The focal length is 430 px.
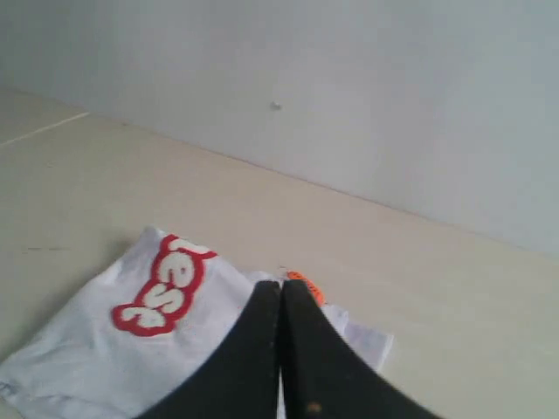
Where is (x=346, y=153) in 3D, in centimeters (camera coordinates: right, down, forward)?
(11.2, -6.4, 70.5)

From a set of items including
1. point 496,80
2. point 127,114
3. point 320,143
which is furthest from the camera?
point 127,114

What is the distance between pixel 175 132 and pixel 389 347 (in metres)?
0.63

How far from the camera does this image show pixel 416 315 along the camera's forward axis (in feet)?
1.67

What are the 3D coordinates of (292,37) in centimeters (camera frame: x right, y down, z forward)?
(2.2, -23.5, 65.8)

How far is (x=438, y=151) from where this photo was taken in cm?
61.8

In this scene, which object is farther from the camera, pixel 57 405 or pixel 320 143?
pixel 320 143

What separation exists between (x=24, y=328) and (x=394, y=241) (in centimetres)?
48.1

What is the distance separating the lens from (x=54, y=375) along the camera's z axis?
15.77 inches

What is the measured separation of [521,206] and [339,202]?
10.35 inches

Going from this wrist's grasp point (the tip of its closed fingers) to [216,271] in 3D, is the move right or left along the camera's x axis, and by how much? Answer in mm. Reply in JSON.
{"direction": "left", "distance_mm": 75}

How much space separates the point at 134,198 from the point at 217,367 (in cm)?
68.4

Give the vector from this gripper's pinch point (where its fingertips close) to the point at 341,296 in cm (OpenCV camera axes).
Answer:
(7.7, 9.5, 41.4)

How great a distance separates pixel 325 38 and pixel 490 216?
1.152 feet

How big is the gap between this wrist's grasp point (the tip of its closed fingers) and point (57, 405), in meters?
0.36

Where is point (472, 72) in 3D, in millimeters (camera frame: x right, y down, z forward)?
(243, -151, 543)

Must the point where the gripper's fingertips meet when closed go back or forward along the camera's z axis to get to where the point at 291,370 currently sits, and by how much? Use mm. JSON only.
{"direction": "back", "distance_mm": 33}

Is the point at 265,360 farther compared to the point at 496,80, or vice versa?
the point at 496,80

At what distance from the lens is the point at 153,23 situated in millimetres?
799

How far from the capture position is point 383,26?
1.887 ft

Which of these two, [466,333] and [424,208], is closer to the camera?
[466,333]

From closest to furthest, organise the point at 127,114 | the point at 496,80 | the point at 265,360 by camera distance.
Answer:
the point at 265,360 < the point at 496,80 < the point at 127,114

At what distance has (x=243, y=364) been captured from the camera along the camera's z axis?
0.08 m

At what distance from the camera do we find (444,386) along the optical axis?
431 mm

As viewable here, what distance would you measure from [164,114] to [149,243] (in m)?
0.42

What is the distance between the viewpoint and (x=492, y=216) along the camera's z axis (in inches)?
24.52

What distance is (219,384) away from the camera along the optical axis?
2.74 inches
